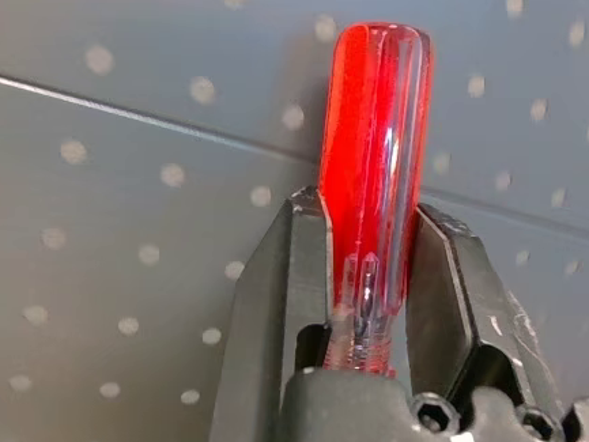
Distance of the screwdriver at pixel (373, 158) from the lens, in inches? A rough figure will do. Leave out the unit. 4
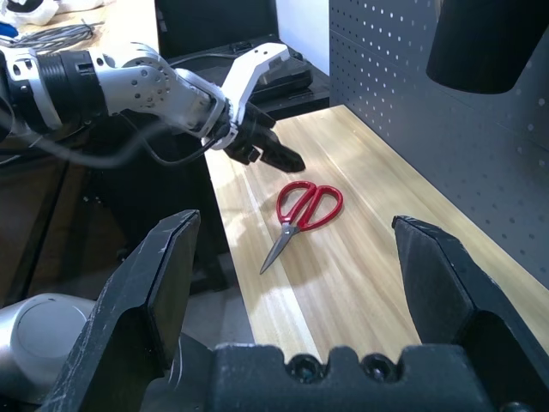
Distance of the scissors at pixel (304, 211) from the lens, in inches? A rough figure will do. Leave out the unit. 18
